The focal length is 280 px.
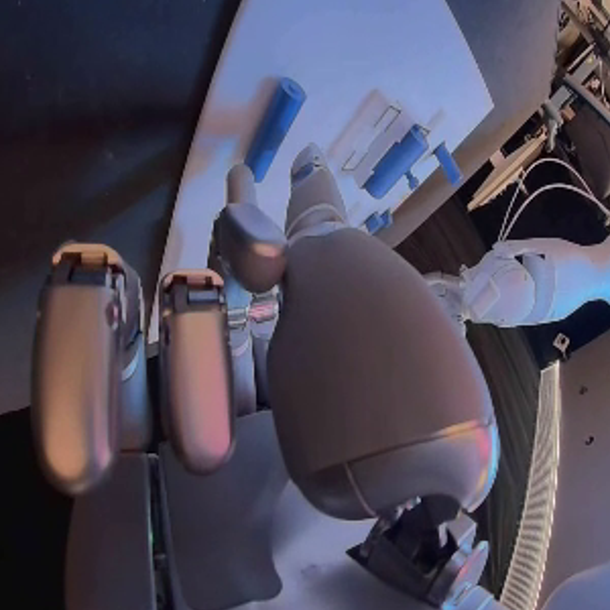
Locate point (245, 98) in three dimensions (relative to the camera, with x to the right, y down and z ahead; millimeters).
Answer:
(-29, -79, 113)

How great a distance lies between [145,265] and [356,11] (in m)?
0.20

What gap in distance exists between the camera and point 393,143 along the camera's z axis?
0.19 metres

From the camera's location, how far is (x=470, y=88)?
0.716 feet

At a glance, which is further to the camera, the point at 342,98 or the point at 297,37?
the point at 342,98

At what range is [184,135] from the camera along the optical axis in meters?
0.12

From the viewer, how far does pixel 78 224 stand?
12.0 centimetres

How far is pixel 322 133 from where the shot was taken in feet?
0.55

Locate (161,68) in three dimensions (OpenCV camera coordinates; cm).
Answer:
(-5.8, -7.4, 8.2)

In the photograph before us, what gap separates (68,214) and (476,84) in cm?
36.8

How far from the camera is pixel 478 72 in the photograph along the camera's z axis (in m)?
0.20

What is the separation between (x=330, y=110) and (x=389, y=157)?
7.6 cm

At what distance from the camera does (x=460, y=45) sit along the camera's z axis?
0.15 metres

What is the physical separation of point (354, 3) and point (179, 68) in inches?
3.36

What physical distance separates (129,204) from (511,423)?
226.1 centimetres

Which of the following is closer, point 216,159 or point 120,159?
point 120,159

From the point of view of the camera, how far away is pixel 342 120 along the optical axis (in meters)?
0.17

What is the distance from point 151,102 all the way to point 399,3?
0.13 m

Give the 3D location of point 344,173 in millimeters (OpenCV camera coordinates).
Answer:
(35, -91, 225)

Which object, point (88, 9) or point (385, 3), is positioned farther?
point (385, 3)

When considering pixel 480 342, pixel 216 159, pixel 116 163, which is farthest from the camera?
pixel 480 342

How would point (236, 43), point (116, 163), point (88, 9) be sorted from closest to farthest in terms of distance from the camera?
point (88, 9)
point (236, 43)
point (116, 163)

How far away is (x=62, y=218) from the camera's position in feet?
0.36
